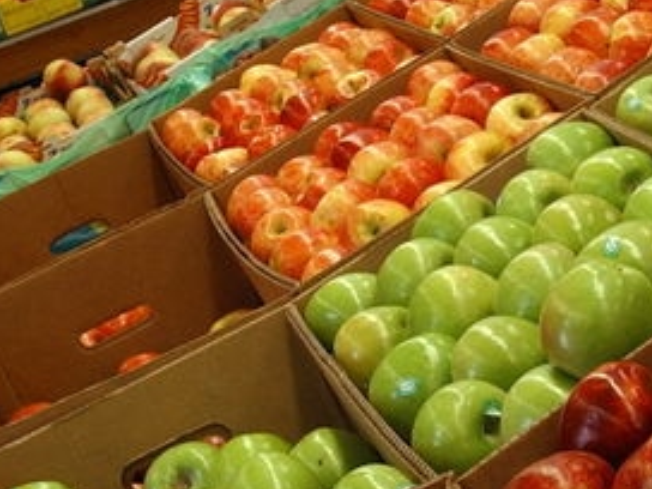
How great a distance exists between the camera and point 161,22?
16.9ft

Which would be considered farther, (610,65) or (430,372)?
(610,65)

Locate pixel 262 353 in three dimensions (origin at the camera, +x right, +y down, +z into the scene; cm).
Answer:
(-9, 16, 232)

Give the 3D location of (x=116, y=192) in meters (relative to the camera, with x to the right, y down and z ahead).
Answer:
(-0.48, -0.12, 3.58)

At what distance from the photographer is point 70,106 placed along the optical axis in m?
4.50

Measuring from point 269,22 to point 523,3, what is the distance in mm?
1076

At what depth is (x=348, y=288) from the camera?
229cm

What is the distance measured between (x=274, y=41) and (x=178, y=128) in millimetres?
534

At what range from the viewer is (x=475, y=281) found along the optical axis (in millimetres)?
2117

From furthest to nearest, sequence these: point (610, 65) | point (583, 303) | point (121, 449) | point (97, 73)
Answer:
1. point (97, 73)
2. point (610, 65)
3. point (121, 449)
4. point (583, 303)

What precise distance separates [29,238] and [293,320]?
1230mm

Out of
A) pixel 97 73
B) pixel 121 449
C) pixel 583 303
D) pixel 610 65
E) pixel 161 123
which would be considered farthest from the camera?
pixel 97 73

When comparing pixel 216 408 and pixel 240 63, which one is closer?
pixel 216 408

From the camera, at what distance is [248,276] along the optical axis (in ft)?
9.01

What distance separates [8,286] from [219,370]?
701 millimetres

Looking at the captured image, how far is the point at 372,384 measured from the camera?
6.72 feet

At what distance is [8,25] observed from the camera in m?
5.19

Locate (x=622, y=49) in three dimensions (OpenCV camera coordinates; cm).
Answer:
(57, -38, 280)

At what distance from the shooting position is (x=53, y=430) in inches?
88.5

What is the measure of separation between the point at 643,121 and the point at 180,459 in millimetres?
906

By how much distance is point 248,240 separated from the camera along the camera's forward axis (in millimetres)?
2832

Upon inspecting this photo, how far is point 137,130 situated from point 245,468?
5.95ft
